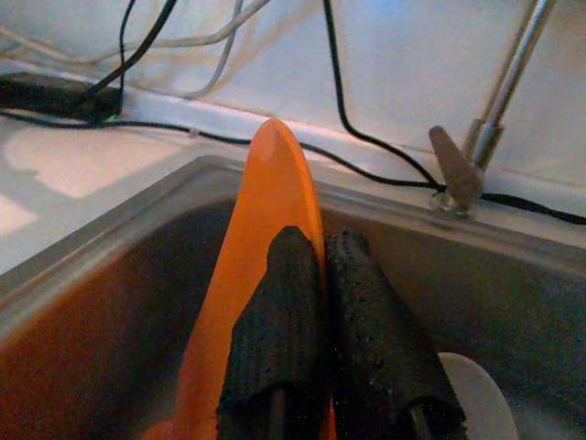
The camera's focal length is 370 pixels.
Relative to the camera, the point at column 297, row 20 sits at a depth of 38.3 centimetres.
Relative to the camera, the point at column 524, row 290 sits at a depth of 34.1 centimetres.
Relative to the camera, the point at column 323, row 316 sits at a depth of 6.7 centimetres.
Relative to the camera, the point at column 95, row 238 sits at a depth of 25.2 centimetres.
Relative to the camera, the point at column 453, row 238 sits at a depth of 34.3 centimetres.
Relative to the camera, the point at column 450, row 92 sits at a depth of 37.6 centimetres.
